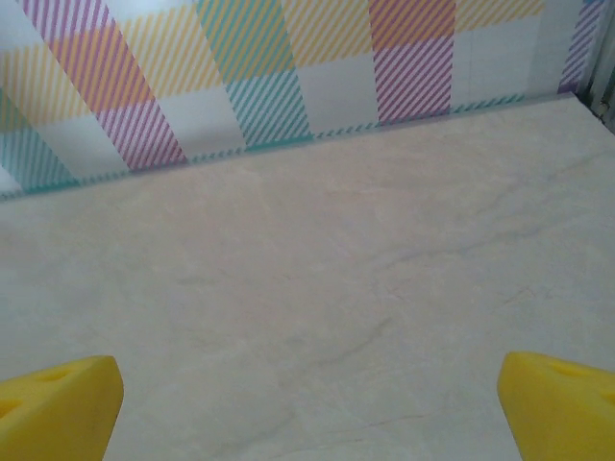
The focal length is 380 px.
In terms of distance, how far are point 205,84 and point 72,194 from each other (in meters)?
0.23

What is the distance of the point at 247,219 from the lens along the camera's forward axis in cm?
39.2

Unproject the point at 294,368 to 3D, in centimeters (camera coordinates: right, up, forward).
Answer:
(-0.6, -9.9, 27.2)

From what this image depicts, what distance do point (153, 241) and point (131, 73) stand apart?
20.1 cm

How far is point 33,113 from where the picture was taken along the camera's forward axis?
469 millimetres

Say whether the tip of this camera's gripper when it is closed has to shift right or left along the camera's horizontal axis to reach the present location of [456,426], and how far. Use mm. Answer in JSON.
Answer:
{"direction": "right", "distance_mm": 91}

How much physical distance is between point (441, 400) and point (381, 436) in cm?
4.4

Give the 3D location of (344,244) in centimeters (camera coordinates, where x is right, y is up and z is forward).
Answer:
(3.7, -1.1, 34.1)

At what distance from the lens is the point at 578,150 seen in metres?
0.36

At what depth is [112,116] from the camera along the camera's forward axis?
47.3cm

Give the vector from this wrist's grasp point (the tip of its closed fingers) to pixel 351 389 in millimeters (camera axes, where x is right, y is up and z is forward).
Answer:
(31, -71, 161)

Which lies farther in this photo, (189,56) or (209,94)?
(209,94)

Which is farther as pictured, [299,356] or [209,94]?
[209,94]

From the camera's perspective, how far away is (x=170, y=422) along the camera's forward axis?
0.26 m

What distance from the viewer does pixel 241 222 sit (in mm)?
391

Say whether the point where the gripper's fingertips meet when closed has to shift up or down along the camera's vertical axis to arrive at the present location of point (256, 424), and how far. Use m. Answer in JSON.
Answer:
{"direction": "down", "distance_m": 0.094}

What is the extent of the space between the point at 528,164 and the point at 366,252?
18.4 centimetres

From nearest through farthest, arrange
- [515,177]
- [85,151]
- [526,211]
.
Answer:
1. [526,211]
2. [515,177]
3. [85,151]

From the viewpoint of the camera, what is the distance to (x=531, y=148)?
14.73 inches

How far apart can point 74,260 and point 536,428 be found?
44.3cm

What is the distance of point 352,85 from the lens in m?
0.45

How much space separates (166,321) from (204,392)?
0.08 meters

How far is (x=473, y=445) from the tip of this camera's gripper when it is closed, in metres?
0.18

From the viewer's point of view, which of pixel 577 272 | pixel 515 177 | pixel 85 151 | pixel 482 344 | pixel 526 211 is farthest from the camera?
pixel 85 151

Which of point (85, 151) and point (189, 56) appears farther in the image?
point (85, 151)

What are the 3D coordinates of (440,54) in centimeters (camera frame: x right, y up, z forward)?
(15.5, 20.1, 42.3)

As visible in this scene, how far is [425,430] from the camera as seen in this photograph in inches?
8.97
